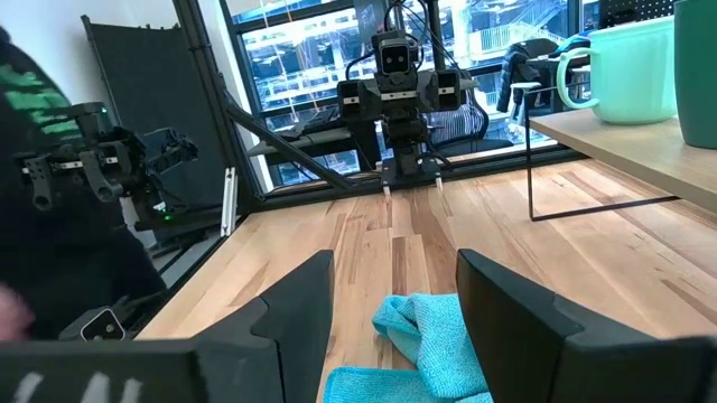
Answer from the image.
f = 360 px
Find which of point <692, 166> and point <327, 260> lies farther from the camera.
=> Point <692, 166>.
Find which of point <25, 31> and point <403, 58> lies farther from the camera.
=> Point <25, 31>.
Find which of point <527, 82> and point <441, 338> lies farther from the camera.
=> Point <527, 82>.
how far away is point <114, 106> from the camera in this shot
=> 271.5cm.
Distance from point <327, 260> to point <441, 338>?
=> 19.2cm.
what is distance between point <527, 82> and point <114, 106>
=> 334.5cm.
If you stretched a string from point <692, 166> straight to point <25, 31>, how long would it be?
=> 350.1cm.
